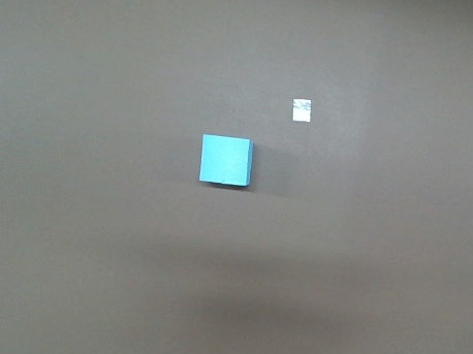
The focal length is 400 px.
Prompt: At which pixel can you see the blue block, and how far away, in mm?
Response: column 225, row 161, 540 millimeters

